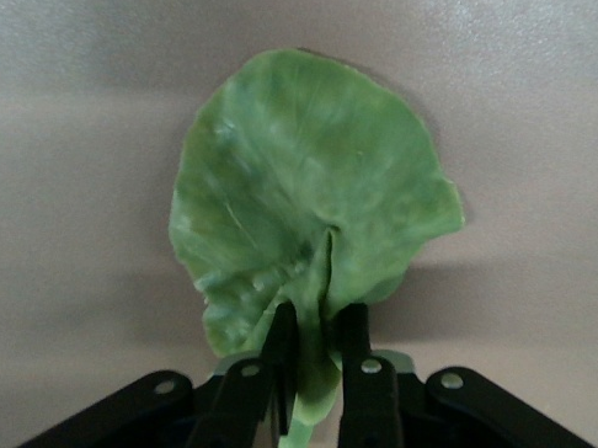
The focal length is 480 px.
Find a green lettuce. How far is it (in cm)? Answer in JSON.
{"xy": [314, 188], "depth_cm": 13.2}
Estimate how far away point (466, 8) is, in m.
0.135
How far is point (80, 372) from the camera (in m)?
0.171
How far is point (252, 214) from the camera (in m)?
0.138
